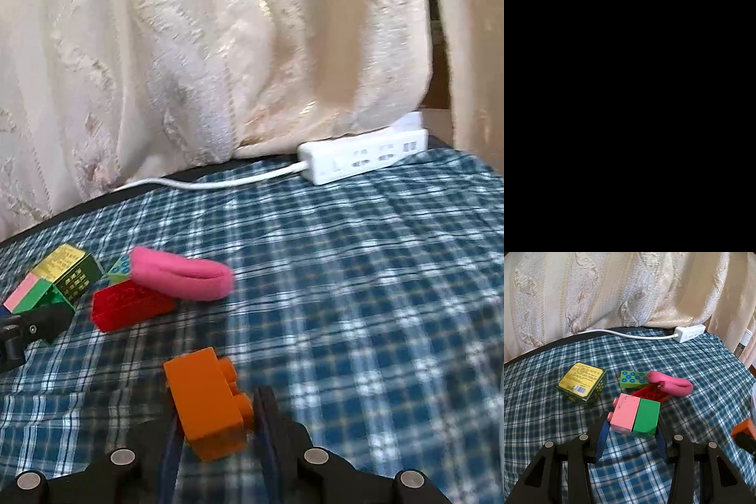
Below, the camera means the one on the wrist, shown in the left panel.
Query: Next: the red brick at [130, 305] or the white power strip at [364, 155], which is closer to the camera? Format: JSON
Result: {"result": "red brick"}
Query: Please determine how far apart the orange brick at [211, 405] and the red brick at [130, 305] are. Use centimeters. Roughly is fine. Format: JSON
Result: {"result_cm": 15}
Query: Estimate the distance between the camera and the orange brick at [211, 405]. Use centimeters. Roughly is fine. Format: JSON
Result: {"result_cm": 9}
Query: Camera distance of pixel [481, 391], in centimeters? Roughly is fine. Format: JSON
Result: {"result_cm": 14}
